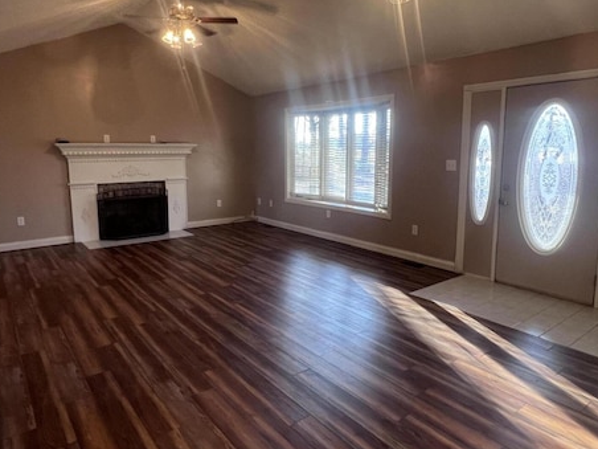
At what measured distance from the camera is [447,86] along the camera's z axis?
15.0ft

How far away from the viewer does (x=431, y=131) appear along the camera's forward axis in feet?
15.8

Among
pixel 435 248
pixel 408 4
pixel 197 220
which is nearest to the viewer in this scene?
pixel 408 4

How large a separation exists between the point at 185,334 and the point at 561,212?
3.50 m

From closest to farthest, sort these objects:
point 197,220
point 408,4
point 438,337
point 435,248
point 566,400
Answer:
point 566,400
point 438,337
point 408,4
point 435,248
point 197,220

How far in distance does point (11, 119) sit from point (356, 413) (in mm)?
5763

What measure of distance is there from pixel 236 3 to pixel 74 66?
2.83m

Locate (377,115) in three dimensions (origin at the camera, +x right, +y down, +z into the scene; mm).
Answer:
(1065, -1471, 5485)

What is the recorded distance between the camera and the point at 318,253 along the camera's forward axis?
18.2 ft

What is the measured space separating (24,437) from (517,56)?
478 centimetres

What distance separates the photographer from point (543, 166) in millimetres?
3895

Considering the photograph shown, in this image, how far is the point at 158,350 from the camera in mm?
2926

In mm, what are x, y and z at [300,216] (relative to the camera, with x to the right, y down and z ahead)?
(37, -145, 6954)

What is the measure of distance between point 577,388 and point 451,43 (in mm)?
3303

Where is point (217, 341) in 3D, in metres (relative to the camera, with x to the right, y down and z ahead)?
(-0.60, 0.85, 3.06)

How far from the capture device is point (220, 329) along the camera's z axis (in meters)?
3.25

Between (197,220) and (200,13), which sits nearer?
(200,13)

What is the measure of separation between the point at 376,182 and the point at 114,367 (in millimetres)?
3997

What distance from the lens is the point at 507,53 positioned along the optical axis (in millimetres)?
4015

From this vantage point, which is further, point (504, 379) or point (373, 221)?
point (373, 221)

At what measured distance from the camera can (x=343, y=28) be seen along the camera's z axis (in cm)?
436

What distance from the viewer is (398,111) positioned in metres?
5.14
